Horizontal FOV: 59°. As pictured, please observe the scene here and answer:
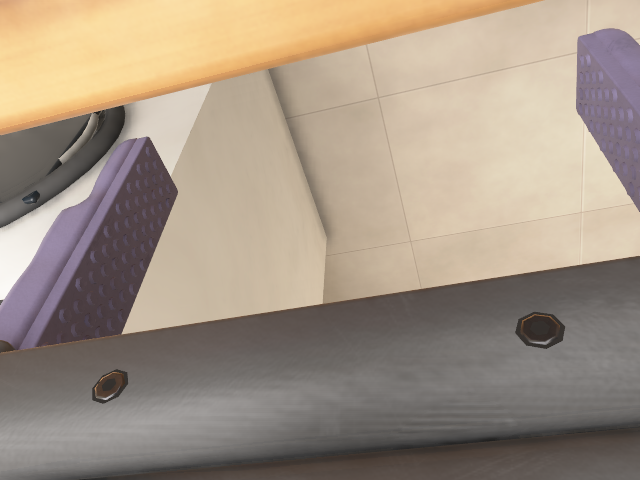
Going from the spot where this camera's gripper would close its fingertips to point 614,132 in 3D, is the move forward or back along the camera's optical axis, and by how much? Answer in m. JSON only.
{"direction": "back", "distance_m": 0.034}

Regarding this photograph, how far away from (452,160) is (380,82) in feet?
0.812

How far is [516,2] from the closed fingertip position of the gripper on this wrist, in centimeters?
8.4

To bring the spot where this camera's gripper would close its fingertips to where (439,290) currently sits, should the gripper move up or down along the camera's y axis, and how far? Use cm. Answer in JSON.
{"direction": "down", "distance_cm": 3.7}

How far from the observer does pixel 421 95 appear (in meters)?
1.140

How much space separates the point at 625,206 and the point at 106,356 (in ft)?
4.684

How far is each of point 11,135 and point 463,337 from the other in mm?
890

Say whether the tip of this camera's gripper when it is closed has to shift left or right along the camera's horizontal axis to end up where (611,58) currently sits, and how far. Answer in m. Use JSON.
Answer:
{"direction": "right", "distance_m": 0.053}

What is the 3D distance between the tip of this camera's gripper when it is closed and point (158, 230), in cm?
6.0

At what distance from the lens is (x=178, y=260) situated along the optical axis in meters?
0.605

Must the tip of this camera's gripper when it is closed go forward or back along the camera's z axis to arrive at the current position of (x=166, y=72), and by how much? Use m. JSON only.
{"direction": "forward", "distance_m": 0.057}

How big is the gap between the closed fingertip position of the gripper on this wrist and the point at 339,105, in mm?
1045

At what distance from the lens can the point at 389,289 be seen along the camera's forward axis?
4.959ft

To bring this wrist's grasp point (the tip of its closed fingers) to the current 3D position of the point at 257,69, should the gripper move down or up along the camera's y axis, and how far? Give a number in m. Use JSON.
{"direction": "up", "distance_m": 0.032}

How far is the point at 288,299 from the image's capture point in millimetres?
983

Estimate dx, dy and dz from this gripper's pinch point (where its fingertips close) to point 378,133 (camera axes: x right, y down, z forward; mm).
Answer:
(116, -197, 1053)

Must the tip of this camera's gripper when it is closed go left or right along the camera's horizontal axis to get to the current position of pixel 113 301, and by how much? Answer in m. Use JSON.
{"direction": "left", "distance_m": 0.055}

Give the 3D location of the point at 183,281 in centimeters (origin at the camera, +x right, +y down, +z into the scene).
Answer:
(-14.8, 4.5, 60.8)

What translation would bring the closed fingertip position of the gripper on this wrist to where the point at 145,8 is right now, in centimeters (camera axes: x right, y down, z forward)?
(-6.9, -4.8, 4.2)

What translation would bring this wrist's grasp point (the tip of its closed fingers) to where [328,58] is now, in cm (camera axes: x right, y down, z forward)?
(0.7, -32.4, 95.0)
